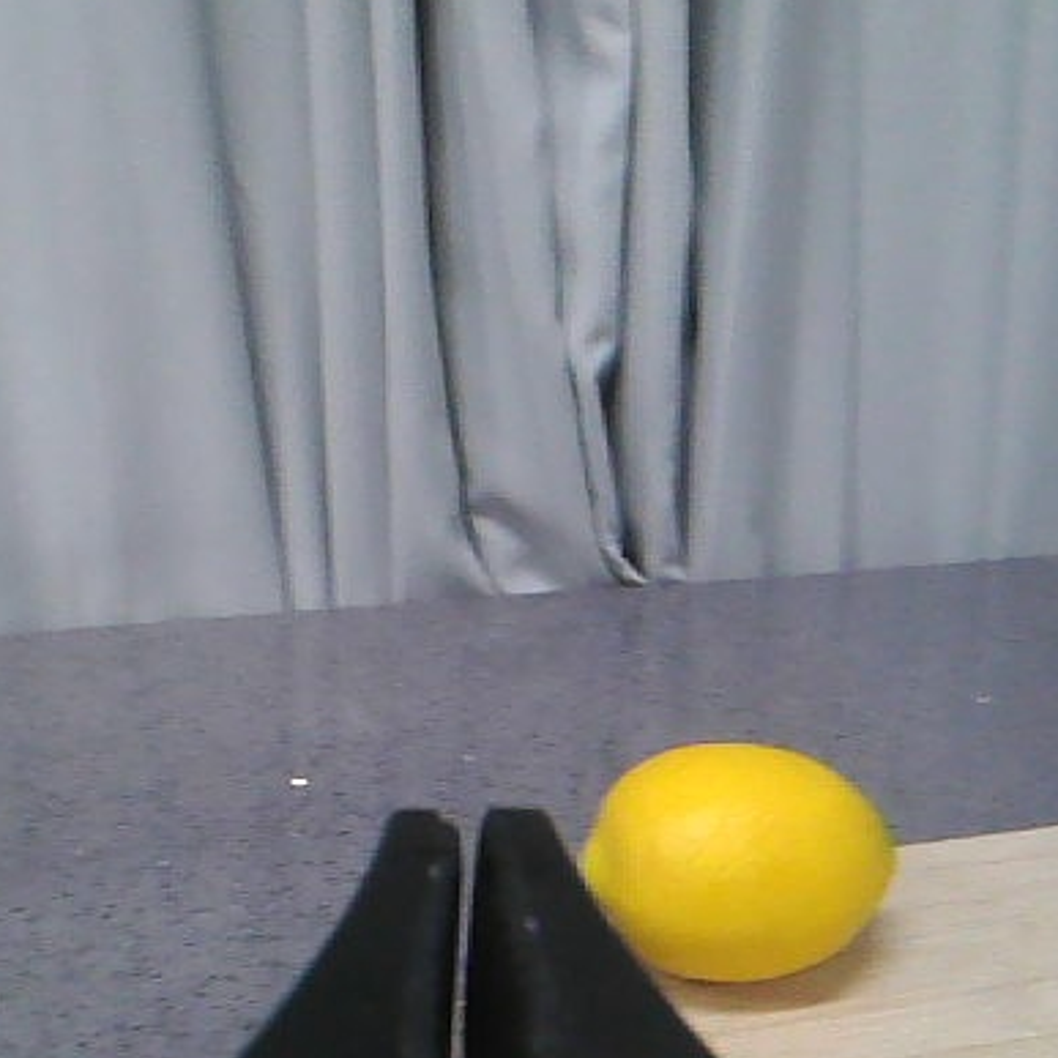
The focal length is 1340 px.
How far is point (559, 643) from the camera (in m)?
0.688
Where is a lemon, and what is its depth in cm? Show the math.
Position in the image: (739, 859)
Edge pixels: (739, 744), (739, 982)
Span in the image = 982 − 744 = 238 px
Actual span ≈ 6.3 cm
Distance from the camera = focal length × actual span ÷ span in the image = 1340 × 6.3 ÷ 238 = 35.5 cm
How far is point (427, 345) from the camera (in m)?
0.704
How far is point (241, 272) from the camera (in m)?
0.698
